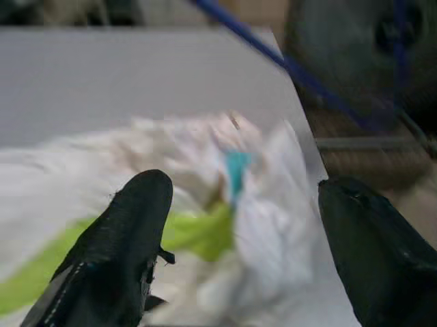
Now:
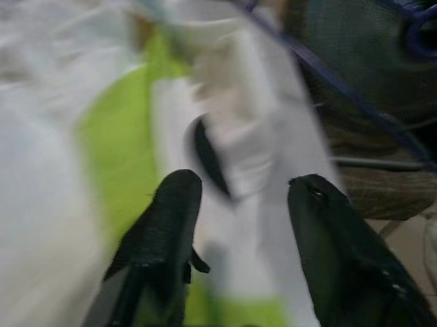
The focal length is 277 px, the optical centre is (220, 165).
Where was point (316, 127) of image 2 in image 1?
[297, 110]
